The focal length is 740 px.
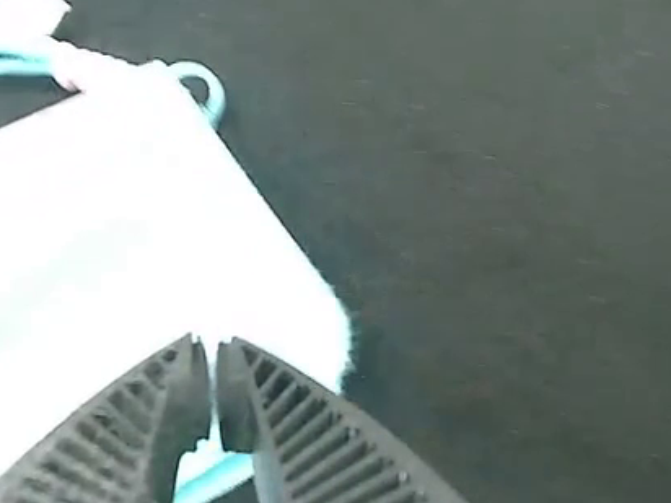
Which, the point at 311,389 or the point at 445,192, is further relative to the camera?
the point at 445,192

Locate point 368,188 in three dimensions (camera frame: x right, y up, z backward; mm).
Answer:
(11, 21, -248)

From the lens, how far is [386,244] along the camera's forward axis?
0.24 meters

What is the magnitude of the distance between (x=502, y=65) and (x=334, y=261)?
103mm

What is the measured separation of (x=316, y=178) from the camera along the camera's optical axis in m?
0.25

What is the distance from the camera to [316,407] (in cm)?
11.8

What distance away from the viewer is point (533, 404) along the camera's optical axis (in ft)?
0.69

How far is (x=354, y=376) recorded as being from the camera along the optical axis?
0.21 metres

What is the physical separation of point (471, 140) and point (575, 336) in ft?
0.25

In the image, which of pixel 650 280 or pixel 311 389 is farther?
pixel 650 280

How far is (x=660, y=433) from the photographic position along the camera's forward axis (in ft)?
0.68

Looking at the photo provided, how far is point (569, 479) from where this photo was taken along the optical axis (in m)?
0.20

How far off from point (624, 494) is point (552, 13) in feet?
0.59

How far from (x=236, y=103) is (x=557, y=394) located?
0.14 meters

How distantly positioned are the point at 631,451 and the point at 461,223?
8.2cm

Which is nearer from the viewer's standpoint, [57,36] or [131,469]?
[131,469]

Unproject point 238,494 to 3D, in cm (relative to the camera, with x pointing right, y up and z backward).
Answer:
(-2.6, -6.5, -19.6)

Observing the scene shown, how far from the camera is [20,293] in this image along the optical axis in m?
0.22

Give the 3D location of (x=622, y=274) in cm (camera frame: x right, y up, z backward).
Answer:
(8.7, -0.7, -23.3)

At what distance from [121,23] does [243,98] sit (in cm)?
6.4

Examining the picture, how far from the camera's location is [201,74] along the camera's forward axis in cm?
27.1
